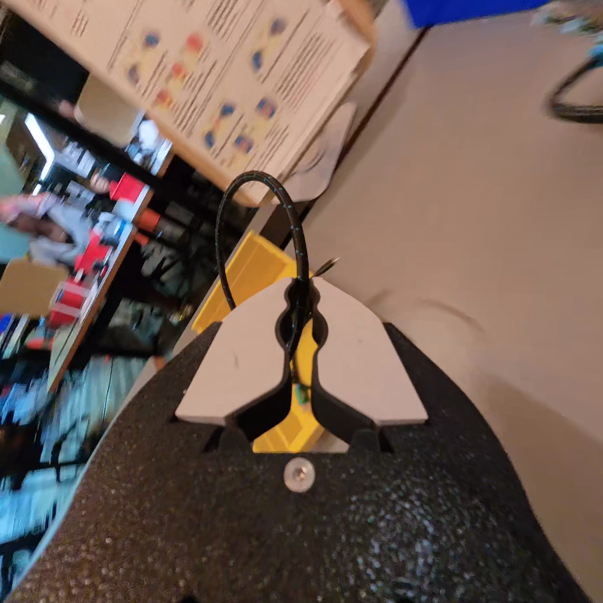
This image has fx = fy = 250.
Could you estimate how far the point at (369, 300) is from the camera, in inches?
~15.1 in.

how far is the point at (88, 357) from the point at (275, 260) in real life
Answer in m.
~1.911 m.

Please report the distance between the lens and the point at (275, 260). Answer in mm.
~501 mm.

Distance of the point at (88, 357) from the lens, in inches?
~67.6 in.

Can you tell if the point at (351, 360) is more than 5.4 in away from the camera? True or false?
False.

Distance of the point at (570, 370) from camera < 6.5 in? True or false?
False.

